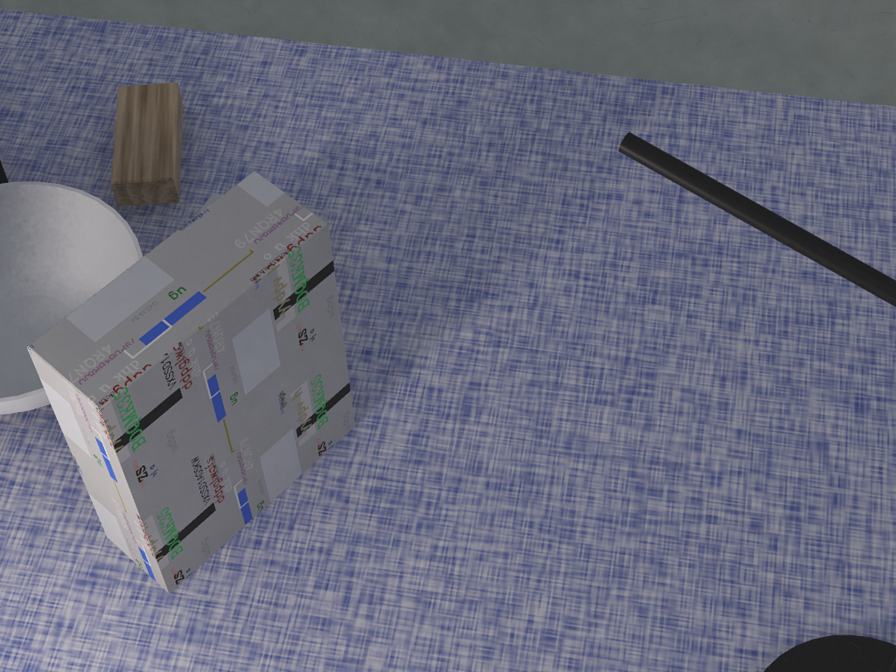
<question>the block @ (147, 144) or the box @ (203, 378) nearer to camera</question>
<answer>The closer one is the box.</answer>
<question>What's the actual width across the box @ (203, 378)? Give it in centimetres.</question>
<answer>19.0 cm or so.</answer>
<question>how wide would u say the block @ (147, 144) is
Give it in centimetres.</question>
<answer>Around 5.0 cm, I'd say.</answer>
